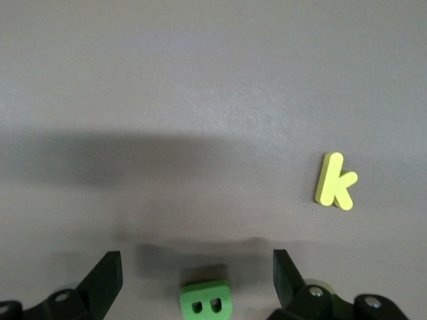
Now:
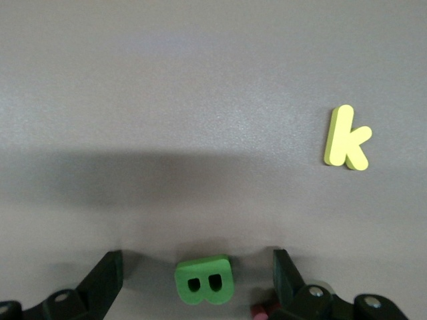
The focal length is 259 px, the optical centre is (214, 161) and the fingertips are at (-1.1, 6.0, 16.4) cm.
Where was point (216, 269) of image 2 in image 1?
[217, 294]
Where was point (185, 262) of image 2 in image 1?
[189, 286]
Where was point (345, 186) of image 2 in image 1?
[332, 221]
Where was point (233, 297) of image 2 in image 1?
[231, 316]
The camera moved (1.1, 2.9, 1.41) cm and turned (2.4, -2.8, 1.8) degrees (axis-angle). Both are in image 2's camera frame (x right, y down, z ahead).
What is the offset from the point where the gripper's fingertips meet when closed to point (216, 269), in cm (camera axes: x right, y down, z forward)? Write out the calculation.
Same point in image 1: (217, 294)
Lens distortion: small
With the camera's turn undone = (217, 294) rotated by (-2.4, 2.8, -1.8) degrees = (234, 308)
Disparity in y = 308 - 269 = 39 px
Pixels from centre = 308 - 161 = 147 px
Depth = (focal length · move down - pixels from centre · move ahead) / disparity = (259 · 2.9 - 147 · 1.41) / 39 = (751.1 - 207.27) / 39 = 543.83 / 39 = 13.9 cm
Right of the camera = (x - centre x) · depth / focal length = (216 - 214) · 13.9 / 259 = 0.1 cm
Down from the camera = (y - centre y) · depth / focal length = (269 - 161) · 13.9 / 259 = 5.8 cm
From the fingertips = (right, down, depth) - fingertips = (0.1, 5.8, 13.9) - (-1.1, 6.0, 16.4) = (1.2, -0.2, -2.5) cm
Would closing now pinch that exact spot? yes
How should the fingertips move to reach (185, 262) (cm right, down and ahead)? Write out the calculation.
Same point in image 1: (189, 286)
Lens distortion: small
With the camera's turn undone = (189, 286) rotated by (-2.4, 2.8, -1.8) degrees = (206, 300)
Disparity in y = 300 - 262 = 38 px
Pixels from centre = 300 - 161 = 139 px
Depth = (focal length · move down - pixels from centre · move ahead) / disparity = (259 · 2.9 - 139 · 1.41) / 38 = (751.1 - 195.99) / 38 = 555.11 / 38 = 14.6 cm
Right of the camera = (x - centre x) · depth / focal length = (185 - 214) · 14.6 / 259 = -1.6 cm
Down from the camera = (y - centre y) · depth / focal length = (262 - 161) · 14.6 / 259 = 5.7 cm
From the fingertips = (right, down, depth) - fingertips = (-1.6, 5.7, 14.6) - (-1.1, 6.0, 16.4) = (-0.5, -0.3, -1.8) cm
Would closing now pinch that exact spot? yes
